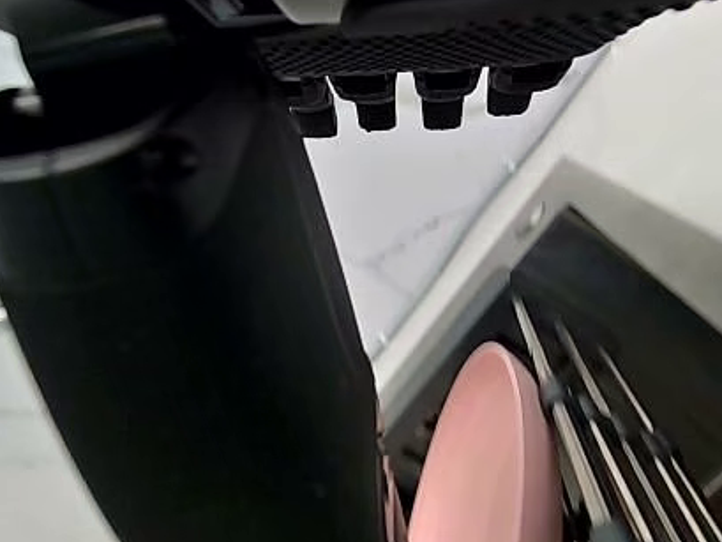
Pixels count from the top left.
The real-world distance between the spot at pixel [692, 458] and the spot at pixel [505, 352] is approximately 115 millimetres.
The Euclidean distance from the spot at pixel [359, 509] to the spot at pixel [496, 30] measures 65 millimetres.
From the lens, the spot at pixel [496, 30] is about 66 millimetres away.
distance from the spot at pixel [338, 399] to the spot at pixel [209, 436] is roughly 16 millimetres
From the lens, the spot at pixel [359, 509] is about 73 millimetres away.
When the spot at pixel [112, 45] and the spot at pixel [505, 352] are compared by camera distance, the farther is the spot at pixel [505, 352].
Comparing the spot at pixel [209, 436] with the spot at pixel [692, 458], the object at greater depth is the spot at pixel [692, 458].
